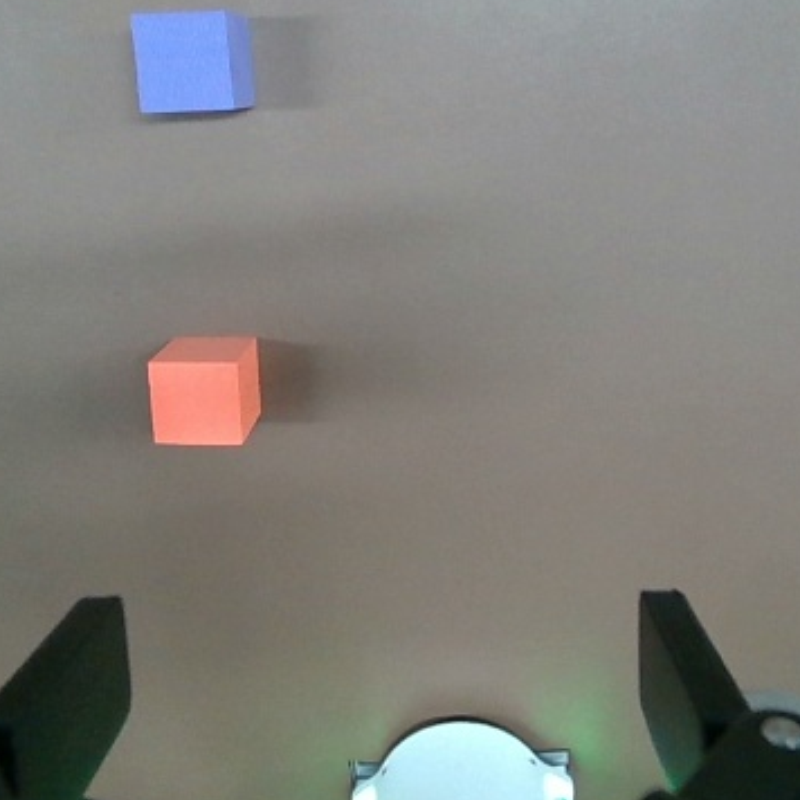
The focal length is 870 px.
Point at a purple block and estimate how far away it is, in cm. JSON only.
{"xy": [189, 64], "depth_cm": 53.6}
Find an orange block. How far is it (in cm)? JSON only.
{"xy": [205, 392], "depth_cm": 59.2}
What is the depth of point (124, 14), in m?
0.59
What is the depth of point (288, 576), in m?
0.70
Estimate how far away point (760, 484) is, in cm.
66.7
